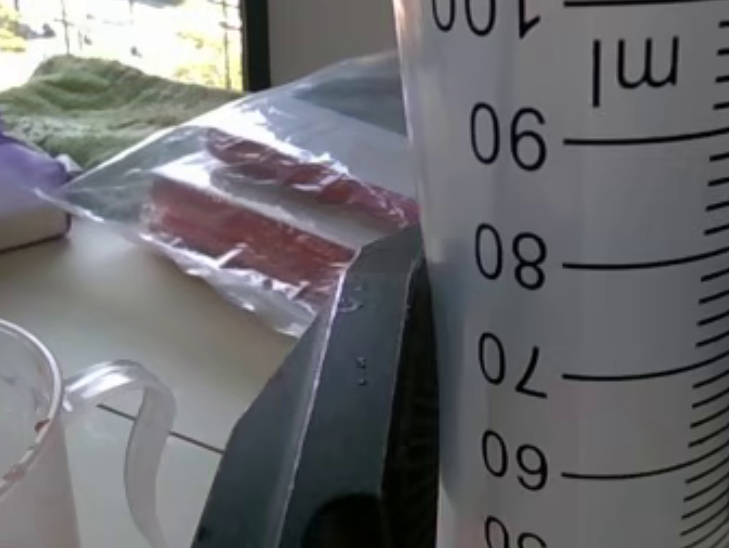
The z-distance from the camera to the spot at (585, 111) is 2.3in.
A straight line from the spot at (585, 111) to the spot at (479, 536) would be 1.6in long.
Measured from the camera, the spot at (146, 291) is 17.1in away.
Along the camera's viewing axis, the spot at (57, 427) is 6.6in out.
Between the spot at (608, 388) and the spot at (239, 120), the greater distance from the camera belongs to the spot at (239, 120).
The spot at (24, 228) is at a depth of 18.8in.
